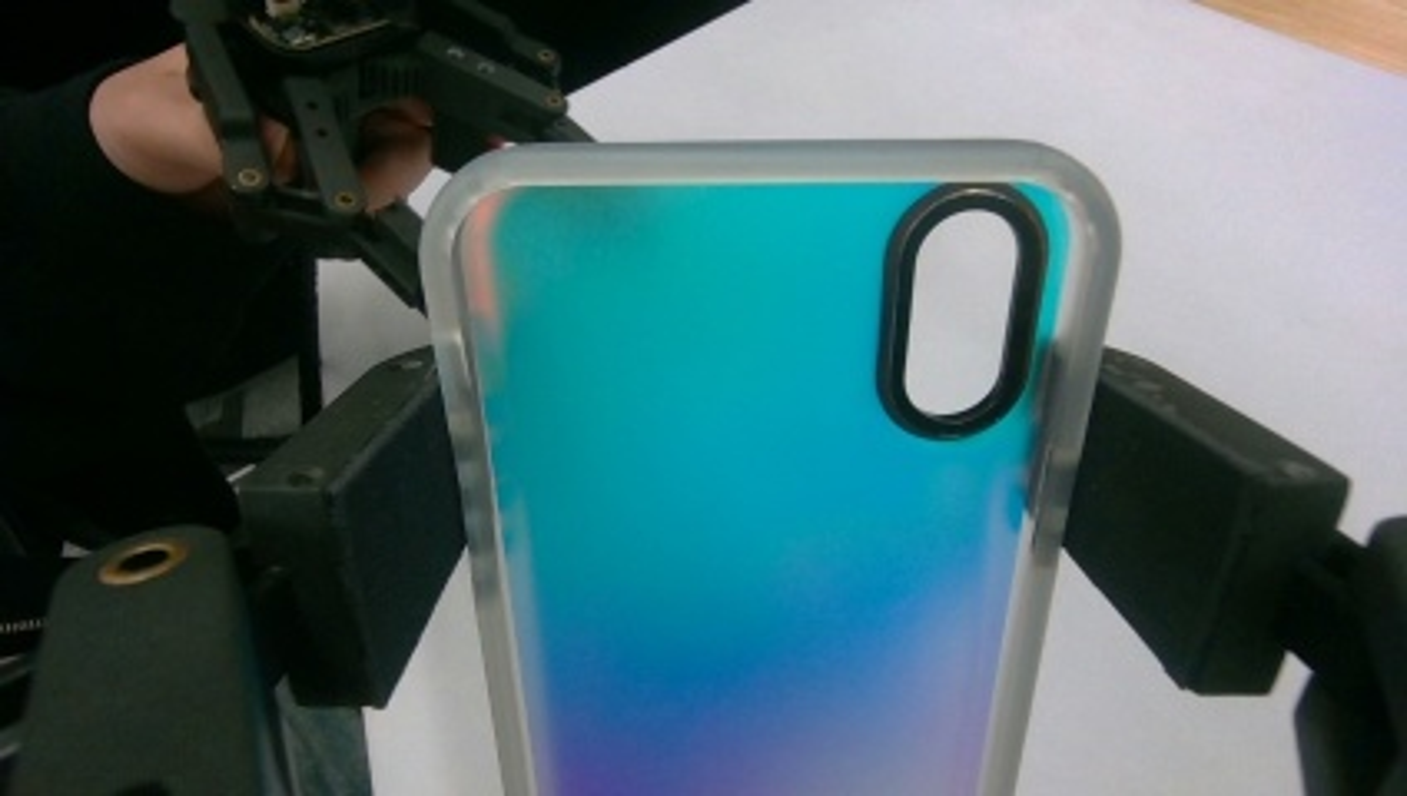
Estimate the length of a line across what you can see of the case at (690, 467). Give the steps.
Actual span ≈ 6.8 cm
Edges: (456, 467), (1076, 467)
Apparent span = 1076 − 456 = 620 px
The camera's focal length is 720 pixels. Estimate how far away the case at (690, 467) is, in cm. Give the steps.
Distance from the camera = focal length × actual span / apparent span = 720 × 6.8 / 620 = 7.9 cm
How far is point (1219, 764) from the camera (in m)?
0.187
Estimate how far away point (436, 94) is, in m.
0.232
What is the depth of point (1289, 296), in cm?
26.1
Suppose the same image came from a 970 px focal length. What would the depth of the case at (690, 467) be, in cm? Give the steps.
Distance from the camera = focal length × actual span / apparent span = 970 × 6.8 / 620 = 10.6 cm
